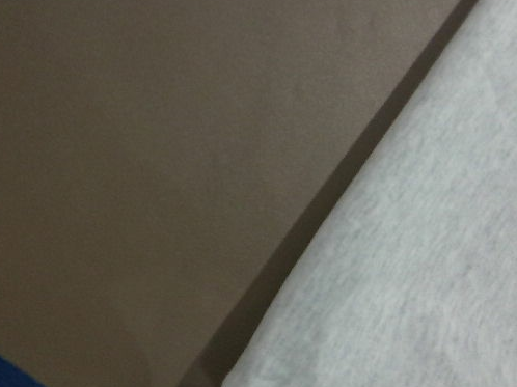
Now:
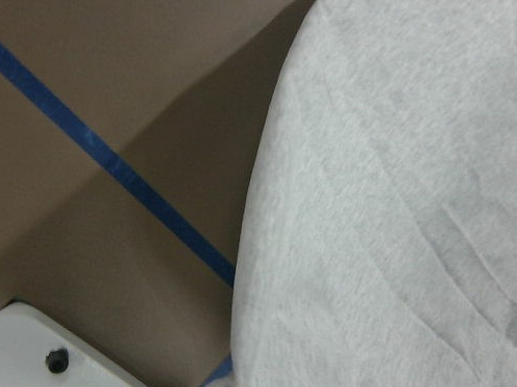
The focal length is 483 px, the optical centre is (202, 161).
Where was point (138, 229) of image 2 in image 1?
out of view
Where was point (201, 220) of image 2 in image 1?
out of view
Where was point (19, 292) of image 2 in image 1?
out of view
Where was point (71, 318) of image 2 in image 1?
out of view
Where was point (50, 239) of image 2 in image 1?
out of view
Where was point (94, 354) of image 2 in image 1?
out of view
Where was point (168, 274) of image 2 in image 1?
out of view
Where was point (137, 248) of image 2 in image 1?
out of view
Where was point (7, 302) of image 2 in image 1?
out of view
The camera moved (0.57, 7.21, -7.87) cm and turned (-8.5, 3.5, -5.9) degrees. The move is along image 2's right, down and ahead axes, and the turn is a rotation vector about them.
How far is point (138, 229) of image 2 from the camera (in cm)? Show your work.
In image 1: out of view, so can't triangulate
Depth ≈ 25.8 cm
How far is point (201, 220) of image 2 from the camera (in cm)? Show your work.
In image 1: out of view, so can't triangulate
Depth ≈ 26.7 cm
